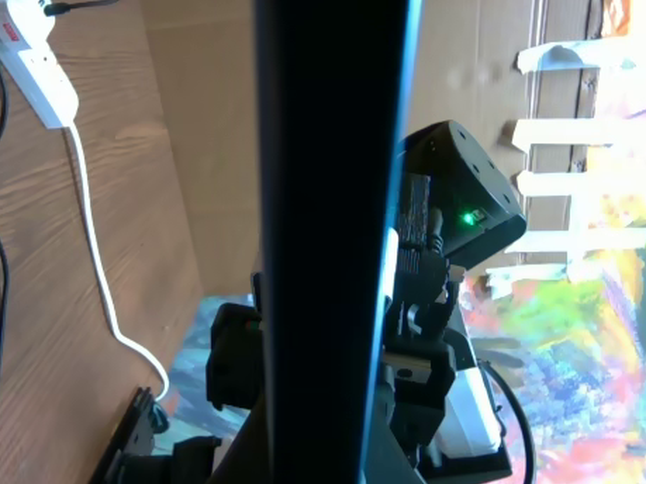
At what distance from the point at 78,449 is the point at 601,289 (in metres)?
1.131

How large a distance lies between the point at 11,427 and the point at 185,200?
633 millimetres

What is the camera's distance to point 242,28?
2.864ft

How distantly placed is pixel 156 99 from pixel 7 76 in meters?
0.441

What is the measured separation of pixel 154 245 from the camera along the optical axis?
2.641ft

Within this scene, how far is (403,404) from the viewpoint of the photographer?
188 mm

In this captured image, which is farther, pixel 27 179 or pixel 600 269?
pixel 600 269

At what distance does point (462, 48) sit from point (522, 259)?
49.4 cm

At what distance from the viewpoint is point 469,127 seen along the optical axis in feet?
3.095

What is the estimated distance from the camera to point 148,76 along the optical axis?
0.849 m

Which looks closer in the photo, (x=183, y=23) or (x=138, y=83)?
(x=138, y=83)

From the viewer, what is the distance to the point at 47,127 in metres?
0.519

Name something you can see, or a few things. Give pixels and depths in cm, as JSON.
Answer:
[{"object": "socket", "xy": [35, 59], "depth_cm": 46.9}]

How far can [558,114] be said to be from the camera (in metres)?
0.934

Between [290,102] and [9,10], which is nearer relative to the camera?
[290,102]

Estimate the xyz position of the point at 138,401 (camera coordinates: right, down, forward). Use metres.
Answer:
(-0.278, 0.241, 0.672)

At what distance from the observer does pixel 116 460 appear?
22.55 inches

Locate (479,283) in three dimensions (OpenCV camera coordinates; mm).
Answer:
(368, 98, 1106)
